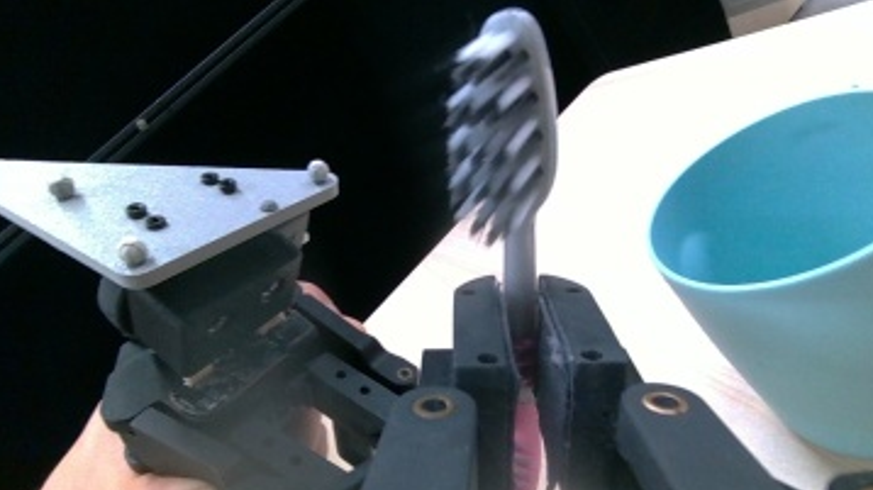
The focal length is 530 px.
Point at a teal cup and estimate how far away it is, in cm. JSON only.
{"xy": [820, 335], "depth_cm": 14.2}
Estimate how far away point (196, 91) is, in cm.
105.8
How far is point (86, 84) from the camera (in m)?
0.996
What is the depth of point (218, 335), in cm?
15.2
